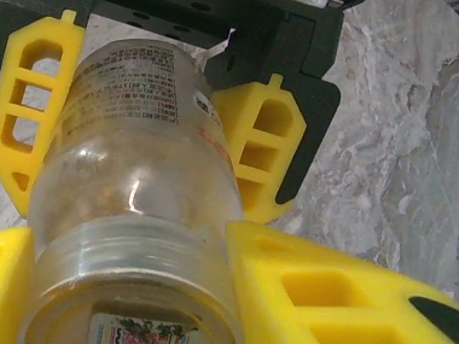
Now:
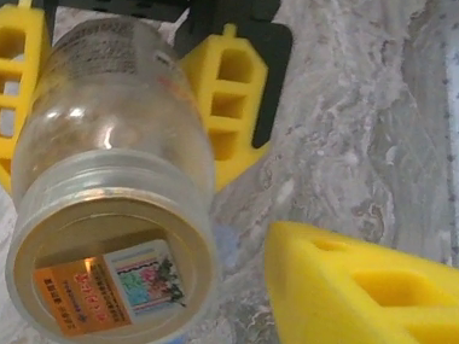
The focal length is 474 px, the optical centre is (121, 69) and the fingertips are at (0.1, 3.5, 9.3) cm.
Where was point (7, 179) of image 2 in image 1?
[20, 197]
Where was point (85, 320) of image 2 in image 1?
out of view
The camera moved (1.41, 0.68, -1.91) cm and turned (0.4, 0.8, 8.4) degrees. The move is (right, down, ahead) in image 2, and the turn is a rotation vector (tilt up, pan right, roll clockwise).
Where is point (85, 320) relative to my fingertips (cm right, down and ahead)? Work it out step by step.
Match in image 1: out of view, so can't triangulate
Depth by eye ≈ 9.2 cm
Right of the camera = (x - centre x) * depth / focal length = (85 - 121) * 9.2 / 474 = -0.7 cm
Down from the camera = (y - centre y) * depth / focal length = (320 - 69) * 9.2 / 474 = 4.9 cm
From the fingertips = (right, down, depth) - fingertips = (-0.7, 4.9, 9.2) - (0.1, 3.5, 9.3) = (-0.8, 1.4, -0.1) cm
Would the fingertips close on that exact spot? maybe
